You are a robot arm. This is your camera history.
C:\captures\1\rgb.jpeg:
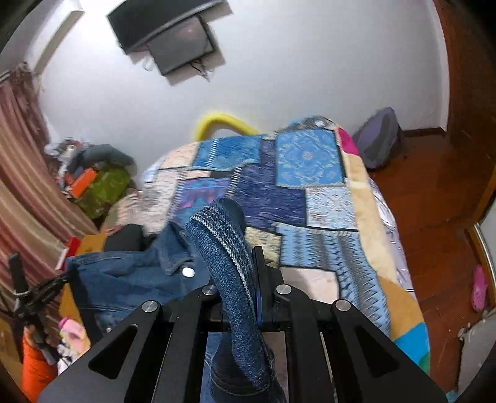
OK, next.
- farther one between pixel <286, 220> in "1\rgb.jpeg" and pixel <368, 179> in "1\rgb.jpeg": pixel <368, 179> in "1\rgb.jpeg"
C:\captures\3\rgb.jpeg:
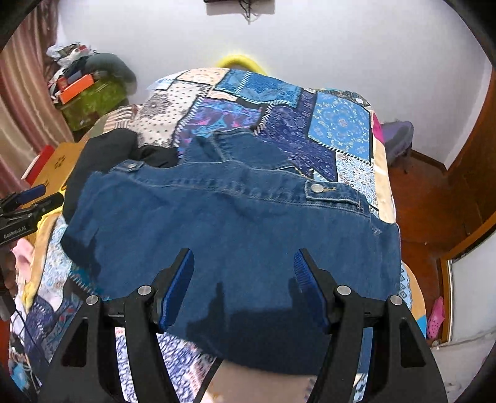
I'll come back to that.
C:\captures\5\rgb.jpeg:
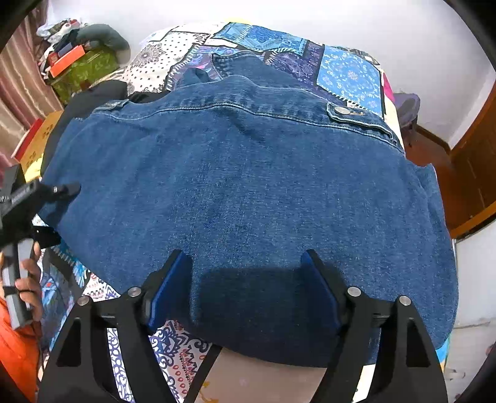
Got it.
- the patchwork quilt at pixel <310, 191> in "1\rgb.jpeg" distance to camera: 19.6 inches
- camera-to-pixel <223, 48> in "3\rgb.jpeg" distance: 36.8 inches
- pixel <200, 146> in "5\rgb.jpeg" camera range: 6.1 inches
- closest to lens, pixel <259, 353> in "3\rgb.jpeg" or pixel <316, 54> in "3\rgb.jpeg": pixel <259, 353> in "3\rgb.jpeg"
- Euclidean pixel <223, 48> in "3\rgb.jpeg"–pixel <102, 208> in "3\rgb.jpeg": 49.1 inches
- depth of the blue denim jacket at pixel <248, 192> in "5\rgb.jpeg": 5.4 inches
